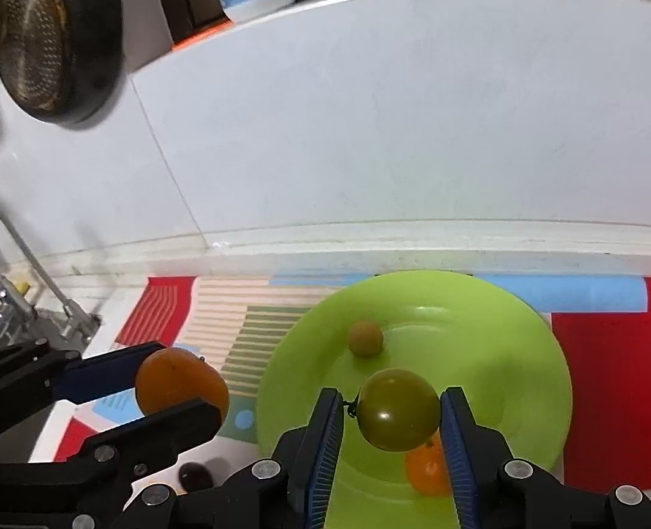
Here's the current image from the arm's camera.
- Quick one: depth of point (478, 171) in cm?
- 25.7 centimeters
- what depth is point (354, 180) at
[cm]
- 29.7 centimeters
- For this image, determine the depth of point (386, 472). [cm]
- 20.8 centimeters
